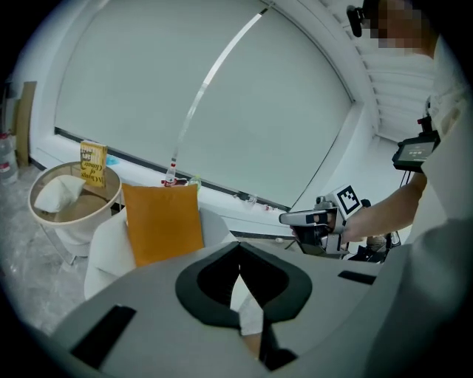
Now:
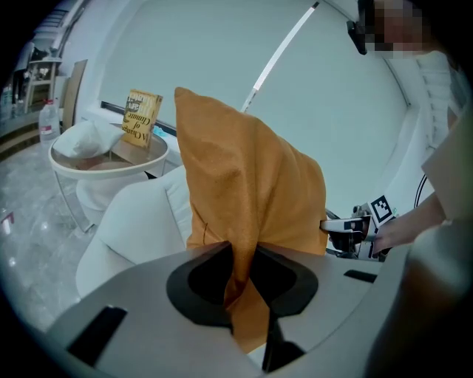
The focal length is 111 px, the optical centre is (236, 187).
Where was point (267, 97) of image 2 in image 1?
[202, 119]
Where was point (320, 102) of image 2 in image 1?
[252, 117]
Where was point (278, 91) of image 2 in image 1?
[212, 111]
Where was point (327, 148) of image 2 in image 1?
[262, 155]
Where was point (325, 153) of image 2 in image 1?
[262, 160]
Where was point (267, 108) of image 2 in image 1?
[203, 128]
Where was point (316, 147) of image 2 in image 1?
[252, 156]
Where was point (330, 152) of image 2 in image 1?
[266, 158]
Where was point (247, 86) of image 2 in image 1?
[184, 111]
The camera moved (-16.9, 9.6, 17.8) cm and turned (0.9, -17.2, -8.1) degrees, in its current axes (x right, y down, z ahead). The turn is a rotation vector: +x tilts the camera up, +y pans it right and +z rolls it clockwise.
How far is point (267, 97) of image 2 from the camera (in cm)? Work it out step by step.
Match in image 1: (202, 119)
Lens distortion: too large to triangulate
Depth by eye ~ 65.6 cm
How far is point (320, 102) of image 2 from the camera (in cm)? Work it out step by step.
Match in image 1: (252, 117)
Lens distortion: too large to triangulate
Depth by eye ~ 61.5 cm
